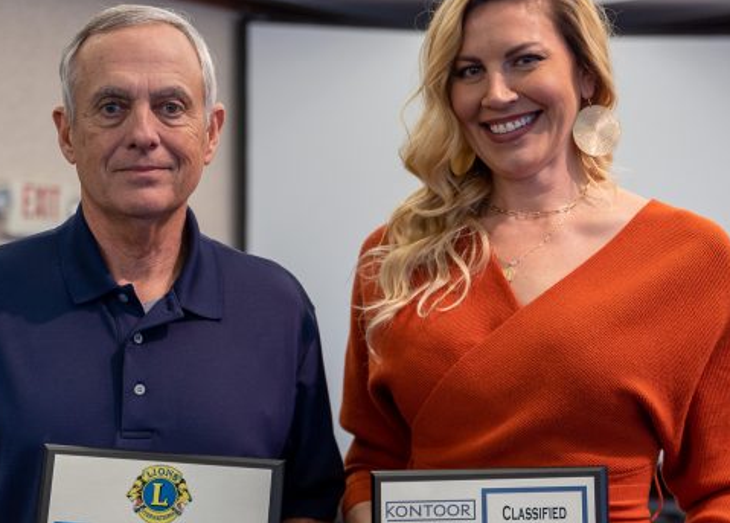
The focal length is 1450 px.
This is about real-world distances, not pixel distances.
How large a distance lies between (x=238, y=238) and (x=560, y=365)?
17.2 ft

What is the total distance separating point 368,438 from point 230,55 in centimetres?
510

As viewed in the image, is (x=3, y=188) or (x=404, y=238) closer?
(x=404, y=238)

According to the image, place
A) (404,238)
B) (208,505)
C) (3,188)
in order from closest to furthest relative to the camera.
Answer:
(208,505) → (404,238) → (3,188)

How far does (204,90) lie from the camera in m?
2.12

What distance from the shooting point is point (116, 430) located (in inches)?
78.4

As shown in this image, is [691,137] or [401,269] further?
[691,137]

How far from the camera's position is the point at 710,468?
2.12m

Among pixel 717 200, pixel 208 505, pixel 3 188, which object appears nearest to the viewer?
pixel 208 505

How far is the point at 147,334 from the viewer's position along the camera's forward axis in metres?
2.04

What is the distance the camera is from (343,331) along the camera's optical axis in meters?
7.09

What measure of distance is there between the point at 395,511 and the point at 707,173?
19.1ft

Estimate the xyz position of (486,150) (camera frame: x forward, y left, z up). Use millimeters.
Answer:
(2177, -182, 166)

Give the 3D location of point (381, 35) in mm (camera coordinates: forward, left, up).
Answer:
(7284, -84, 1130)

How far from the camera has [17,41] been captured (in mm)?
6343

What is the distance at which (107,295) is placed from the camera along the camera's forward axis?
81.0 inches

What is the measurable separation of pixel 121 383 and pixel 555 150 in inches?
28.7

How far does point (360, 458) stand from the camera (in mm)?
2299

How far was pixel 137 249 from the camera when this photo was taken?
210 cm

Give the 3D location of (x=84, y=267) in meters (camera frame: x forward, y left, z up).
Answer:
(2.07, 0.40, -0.01)

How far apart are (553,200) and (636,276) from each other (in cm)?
21

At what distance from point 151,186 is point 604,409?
2.29ft
